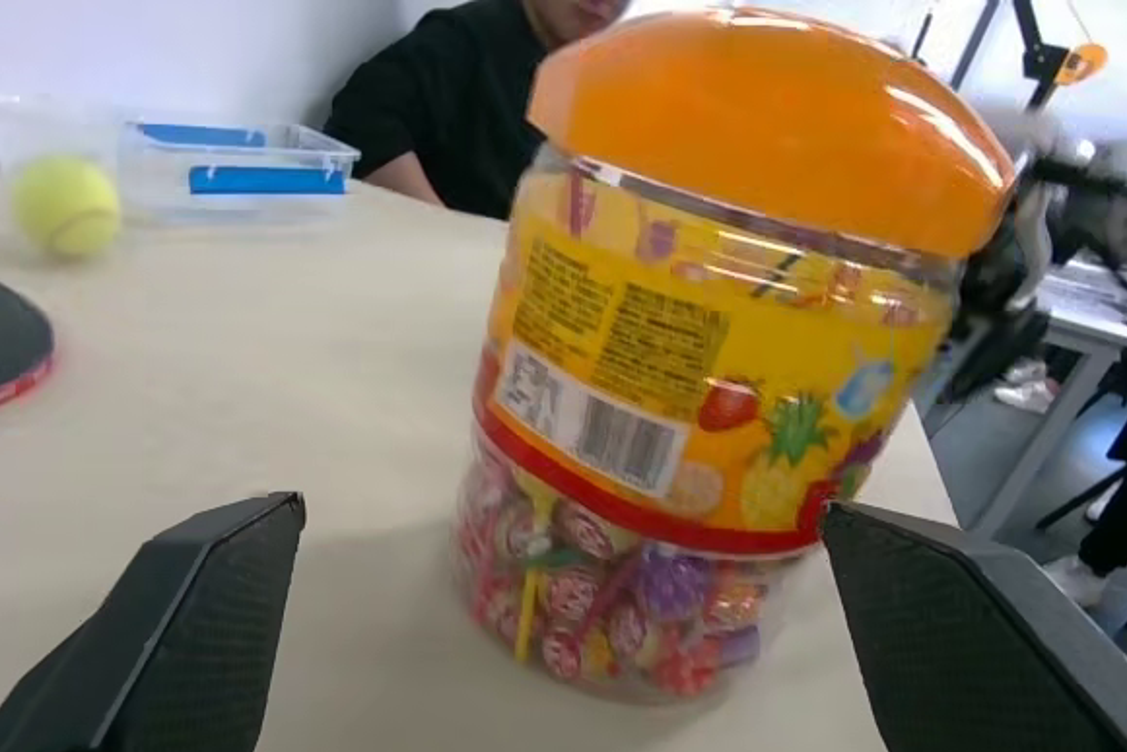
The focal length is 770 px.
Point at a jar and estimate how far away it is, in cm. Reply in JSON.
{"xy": [756, 195], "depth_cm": 16.0}
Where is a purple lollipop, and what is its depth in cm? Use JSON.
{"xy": [675, 583], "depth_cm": 21.0}
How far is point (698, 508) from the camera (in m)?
0.192
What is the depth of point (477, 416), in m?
0.229
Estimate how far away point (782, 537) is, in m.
0.199
